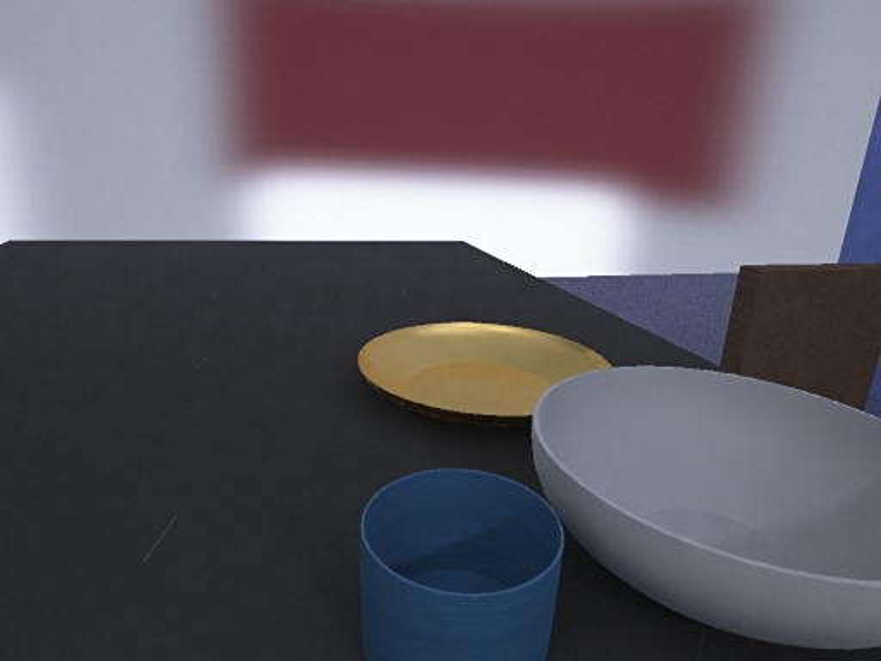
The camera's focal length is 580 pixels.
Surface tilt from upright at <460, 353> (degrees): 68
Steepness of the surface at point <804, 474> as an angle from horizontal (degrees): 44
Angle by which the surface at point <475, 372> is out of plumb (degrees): 90
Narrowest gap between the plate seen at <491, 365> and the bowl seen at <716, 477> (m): 0.036
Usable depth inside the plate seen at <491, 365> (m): 0.030
